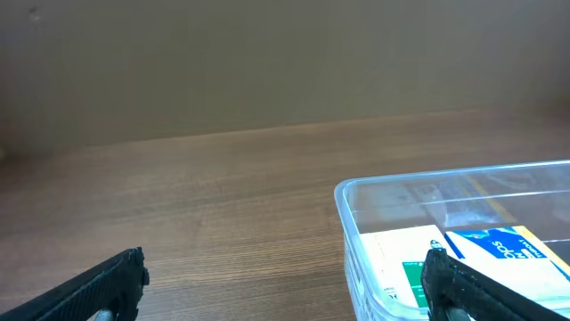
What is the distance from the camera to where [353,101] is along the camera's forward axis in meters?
0.604

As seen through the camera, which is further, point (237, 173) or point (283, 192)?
point (237, 173)

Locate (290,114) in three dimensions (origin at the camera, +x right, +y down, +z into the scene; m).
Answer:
(0.009, -0.098, 0.607)

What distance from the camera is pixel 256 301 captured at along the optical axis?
27.3 cm

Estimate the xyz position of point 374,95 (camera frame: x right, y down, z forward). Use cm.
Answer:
(18.4, -13.7, 60.3)

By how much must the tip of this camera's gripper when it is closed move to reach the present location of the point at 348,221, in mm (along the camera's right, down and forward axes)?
(49, 13, 129)

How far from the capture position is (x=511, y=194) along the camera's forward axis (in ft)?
0.948

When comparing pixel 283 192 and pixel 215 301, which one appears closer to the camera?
pixel 215 301

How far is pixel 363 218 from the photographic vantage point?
0.283 meters

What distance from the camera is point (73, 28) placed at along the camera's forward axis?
1.617ft

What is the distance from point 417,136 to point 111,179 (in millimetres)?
551

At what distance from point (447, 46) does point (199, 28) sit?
1.558 ft

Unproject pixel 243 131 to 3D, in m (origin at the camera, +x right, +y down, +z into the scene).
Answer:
(-0.091, -0.063, 0.615)

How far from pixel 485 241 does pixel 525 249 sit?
3.2cm

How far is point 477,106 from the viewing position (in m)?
0.636

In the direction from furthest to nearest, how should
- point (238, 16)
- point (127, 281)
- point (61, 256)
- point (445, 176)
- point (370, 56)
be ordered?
point (370, 56)
point (238, 16)
point (61, 256)
point (445, 176)
point (127, 281)

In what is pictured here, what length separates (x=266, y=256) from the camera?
32.1 cm

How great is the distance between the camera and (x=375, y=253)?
0.843ft

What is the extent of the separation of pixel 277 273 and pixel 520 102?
2.229ft

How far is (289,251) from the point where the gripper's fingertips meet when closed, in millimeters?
240

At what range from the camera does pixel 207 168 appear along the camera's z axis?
1.626ft

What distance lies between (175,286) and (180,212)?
12.3 cm

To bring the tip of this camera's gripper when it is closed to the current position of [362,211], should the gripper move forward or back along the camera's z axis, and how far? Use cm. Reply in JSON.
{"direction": "forward", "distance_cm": 18.3}

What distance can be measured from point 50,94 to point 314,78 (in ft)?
1.665

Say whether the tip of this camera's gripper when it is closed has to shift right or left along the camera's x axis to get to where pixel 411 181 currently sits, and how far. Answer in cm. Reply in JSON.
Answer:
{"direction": "right", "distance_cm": 11.8}

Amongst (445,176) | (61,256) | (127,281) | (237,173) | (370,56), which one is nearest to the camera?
(127,281)

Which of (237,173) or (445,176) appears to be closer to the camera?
(445,176)
